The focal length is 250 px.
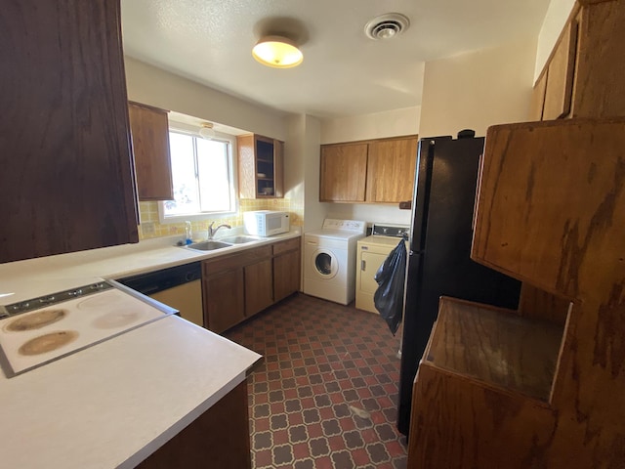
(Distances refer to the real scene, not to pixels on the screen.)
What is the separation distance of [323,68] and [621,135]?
77.2 inches

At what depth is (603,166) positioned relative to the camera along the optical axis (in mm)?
565

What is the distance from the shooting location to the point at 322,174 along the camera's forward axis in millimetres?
3643

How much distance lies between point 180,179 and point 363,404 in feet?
8.87

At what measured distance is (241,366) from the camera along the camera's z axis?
79 centimetres

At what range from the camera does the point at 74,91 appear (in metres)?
0.49

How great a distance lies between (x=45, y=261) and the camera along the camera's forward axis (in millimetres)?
1833

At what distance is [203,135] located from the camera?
2.76 metres

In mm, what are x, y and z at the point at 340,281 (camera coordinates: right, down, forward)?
(356, 606, 3234)

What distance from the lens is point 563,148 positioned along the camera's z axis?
60 cm

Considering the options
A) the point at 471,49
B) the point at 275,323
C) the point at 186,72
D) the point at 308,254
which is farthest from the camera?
the point at 308,254

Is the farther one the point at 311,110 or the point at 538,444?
the point at 311,110

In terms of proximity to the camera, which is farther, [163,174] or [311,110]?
[311,110]

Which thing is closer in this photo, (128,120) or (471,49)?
(128,120)

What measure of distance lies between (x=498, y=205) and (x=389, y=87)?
2166mm

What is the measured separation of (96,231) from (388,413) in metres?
1.92

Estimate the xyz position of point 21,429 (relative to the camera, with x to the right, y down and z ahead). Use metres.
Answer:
(-0.66, 0.44, 0.57)

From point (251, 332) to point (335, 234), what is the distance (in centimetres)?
159

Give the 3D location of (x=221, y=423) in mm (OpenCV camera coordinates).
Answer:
(-276, 571, 763)

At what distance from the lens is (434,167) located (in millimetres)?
1303

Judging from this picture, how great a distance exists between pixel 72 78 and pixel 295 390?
2042mm

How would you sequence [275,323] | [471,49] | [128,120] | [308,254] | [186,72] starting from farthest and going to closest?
[308,254] > [275,323] > [186,72] > [471,49] > [128,120]

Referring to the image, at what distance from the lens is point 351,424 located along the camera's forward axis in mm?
1604
